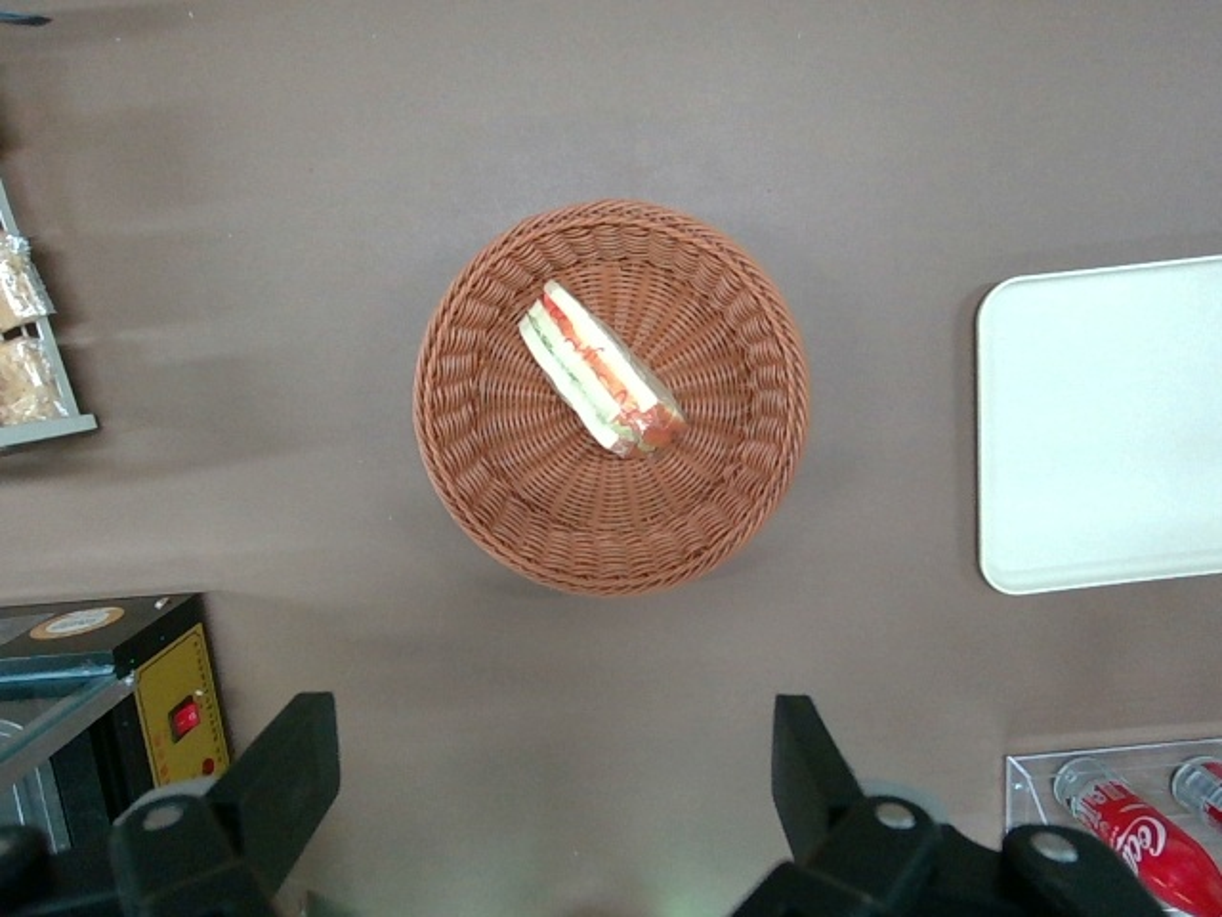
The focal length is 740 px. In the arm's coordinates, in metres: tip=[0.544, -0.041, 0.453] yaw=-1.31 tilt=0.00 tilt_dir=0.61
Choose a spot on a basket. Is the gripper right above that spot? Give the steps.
Basket: at (478, 490)
Where the gripper would land: (598, 446)
Offset right in the image ≈ -0.095 m
Offset up in the image ≈ -0.031 m
Image right, in the arm's axes = (cos(yaw), sin(yaw)) = (cos(-1.31), sin(-1.31)) = (0.258, -0.966)
Image up, in the arm's axes = (-sin(yaw), cos(yaw)) = (0.966, 0.258)
Move = offset right · image right + offset up · image up = -0.095 · (0.258, -0.966) + (-0.031) · (0.966, 0.258) = (-0.054, 0.084) m
New position = tip + move = (0.544, -0.041) + (-0.054, 0.084) = (0.490, 0.043) m
Length of the move = √((-0.054)² + 0.084²) = 0.100 m
Lined up (within 0.02 m)? 0.100 ≥ 0.02, so no
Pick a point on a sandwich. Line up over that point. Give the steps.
Sandwich: at (602, 369)
Where the gripper would land: (598, 446)
Offset right in the image ≈ 0.005 m
Offset up in the image ≈ 0.064 m
Image right, in the arm's axes = (cos(yaw), sin(yaw)) = (cos(-1.31), sin(-1.31)) = (0.258, -0.966)
Image up, in the arm's axes = (-sin(yaw), cos(yaw)) = (0.966, 0.258)
Move = offset right · image right + offset up · image up = 0.005 · (0.258, -0.966) + 0.064 · (0.966, 0.258) = (0.063, 0.012) m
New position = tip + move = (0.544, -0.041) + (0.063, 0.012) = (0.607, -0.029) m
Length of the move = √(0.063² + 0.012²) = 0.064 m
Lined up already (within 0.02 m)? 0.064 ≥ 0.02, so no
